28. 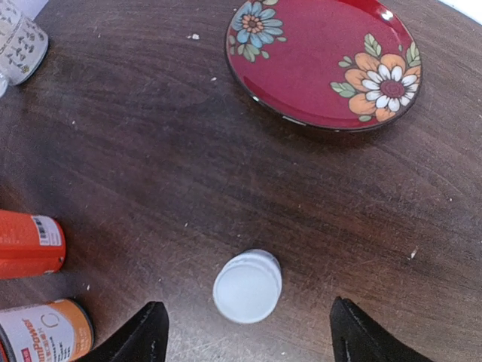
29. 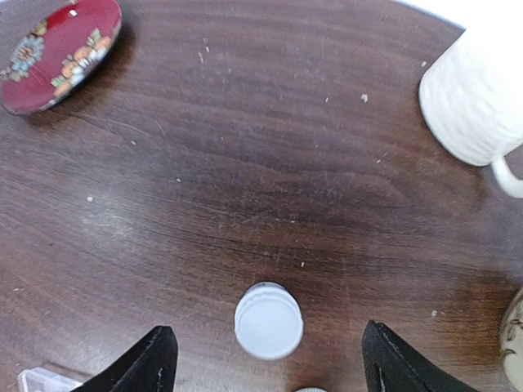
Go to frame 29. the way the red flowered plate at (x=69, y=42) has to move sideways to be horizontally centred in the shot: right.
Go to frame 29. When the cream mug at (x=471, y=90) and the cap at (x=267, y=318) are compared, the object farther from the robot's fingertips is the cream mug.
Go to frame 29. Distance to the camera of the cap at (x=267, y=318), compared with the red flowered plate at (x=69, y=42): closer.
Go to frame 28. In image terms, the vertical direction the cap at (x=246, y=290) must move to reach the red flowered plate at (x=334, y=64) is up.
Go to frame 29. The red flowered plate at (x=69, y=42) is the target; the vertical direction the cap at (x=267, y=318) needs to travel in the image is up.
